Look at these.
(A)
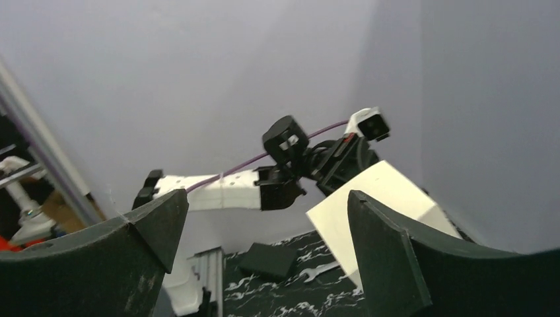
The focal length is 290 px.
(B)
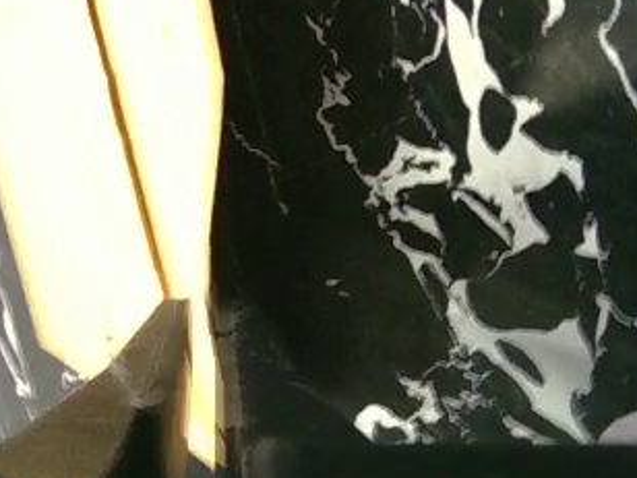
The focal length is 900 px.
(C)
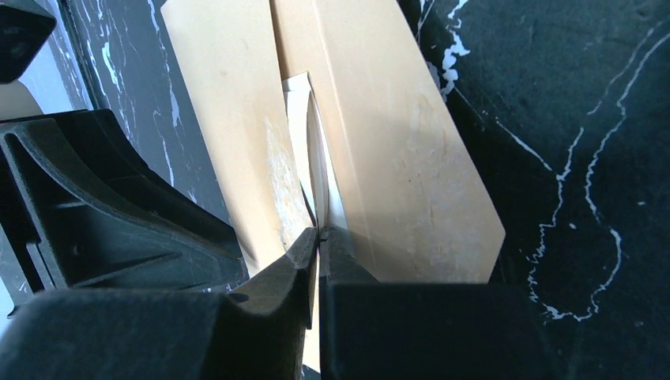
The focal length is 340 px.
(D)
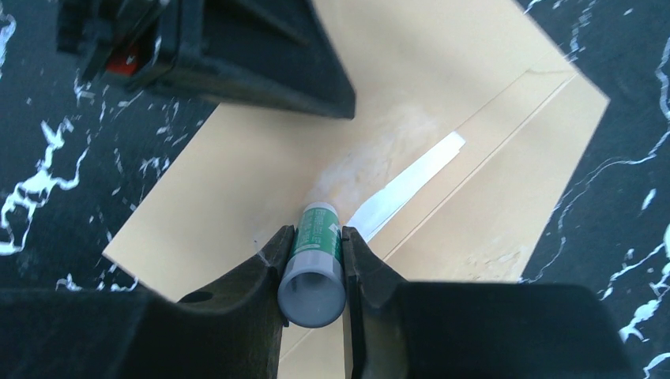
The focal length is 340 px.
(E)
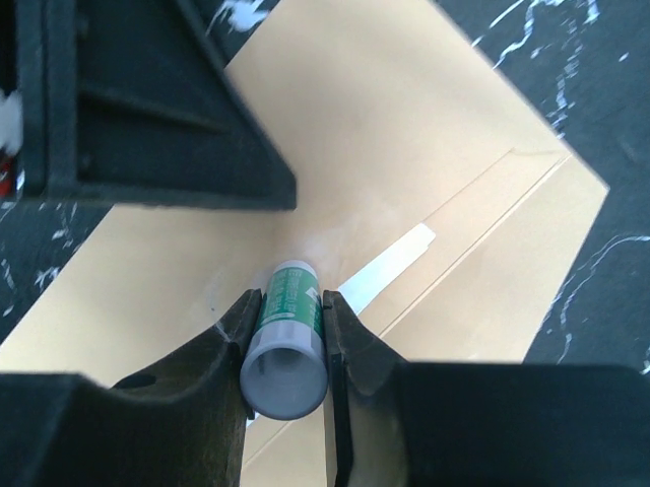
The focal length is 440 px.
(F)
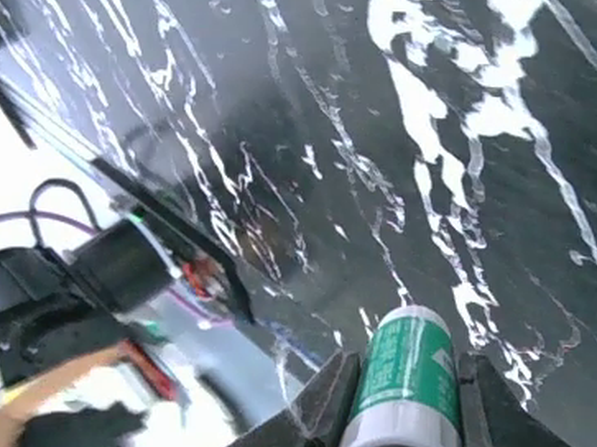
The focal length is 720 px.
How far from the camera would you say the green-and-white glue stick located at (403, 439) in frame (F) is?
0.097 metres.
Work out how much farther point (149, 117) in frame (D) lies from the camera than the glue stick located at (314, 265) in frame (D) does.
0.062 metres.
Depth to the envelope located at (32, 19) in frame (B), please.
0.215 metres.
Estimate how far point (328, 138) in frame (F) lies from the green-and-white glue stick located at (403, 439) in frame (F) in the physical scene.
0.176 metres.
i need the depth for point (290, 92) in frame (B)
0.165 metres.
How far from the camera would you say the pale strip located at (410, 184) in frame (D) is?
0.163 metres.
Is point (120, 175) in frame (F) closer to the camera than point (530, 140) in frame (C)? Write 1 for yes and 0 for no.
0
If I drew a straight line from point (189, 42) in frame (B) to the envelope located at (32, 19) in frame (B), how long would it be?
0.068 metres.
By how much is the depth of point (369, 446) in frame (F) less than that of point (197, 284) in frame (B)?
0.104 metres.
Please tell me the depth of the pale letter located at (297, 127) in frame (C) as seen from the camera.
0.135 metres.
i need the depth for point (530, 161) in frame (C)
0.085 metres.
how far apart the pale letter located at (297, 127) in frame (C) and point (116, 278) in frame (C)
0.123 metres.
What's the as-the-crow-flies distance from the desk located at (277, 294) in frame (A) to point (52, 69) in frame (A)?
0.788 metres.
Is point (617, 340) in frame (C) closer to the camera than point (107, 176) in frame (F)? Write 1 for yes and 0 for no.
1
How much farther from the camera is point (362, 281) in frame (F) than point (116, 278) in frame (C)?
0.148 metres.
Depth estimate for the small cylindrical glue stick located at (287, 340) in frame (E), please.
0.100 metres.
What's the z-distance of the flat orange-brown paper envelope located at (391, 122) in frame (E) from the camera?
0.155 metres.
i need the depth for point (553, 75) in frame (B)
0.126 metres.
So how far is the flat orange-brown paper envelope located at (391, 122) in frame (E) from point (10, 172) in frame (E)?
0.114 metres.
